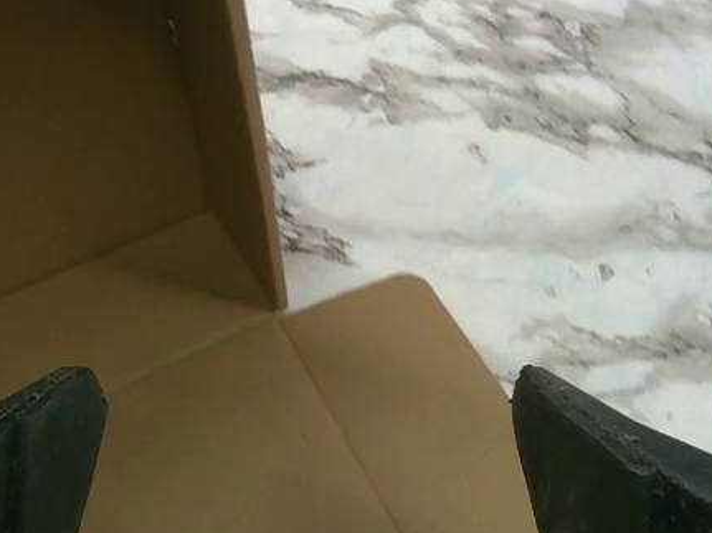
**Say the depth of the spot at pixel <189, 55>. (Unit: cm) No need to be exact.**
22 cm

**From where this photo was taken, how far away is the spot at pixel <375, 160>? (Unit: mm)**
328 mm

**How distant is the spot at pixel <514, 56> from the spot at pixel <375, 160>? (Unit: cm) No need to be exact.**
10 cm

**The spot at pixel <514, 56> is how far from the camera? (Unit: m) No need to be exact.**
0.37 m

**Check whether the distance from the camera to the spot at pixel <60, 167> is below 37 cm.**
yes

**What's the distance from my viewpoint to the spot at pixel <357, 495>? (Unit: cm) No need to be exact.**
24 cm

